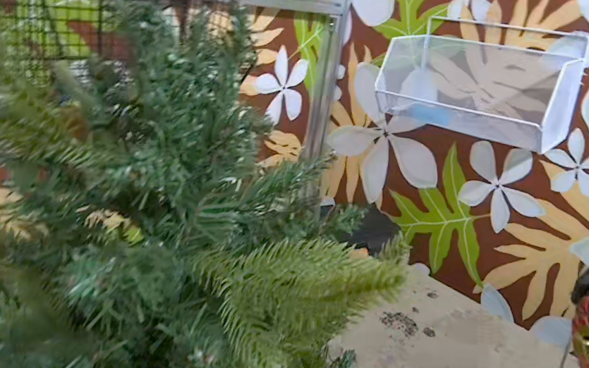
### Please report the distance between the lens and the surface at 492,199. Tell me briefly.
The depth is 78.7 cm.

### Please report the distance between the lens and the surface at 11,149. Tell me briefly.
The depth is 22.8 cm.

### Please report the distance between the lens and the surface at 501,261. Tell me briefly.
The depth is 79.8 cm.

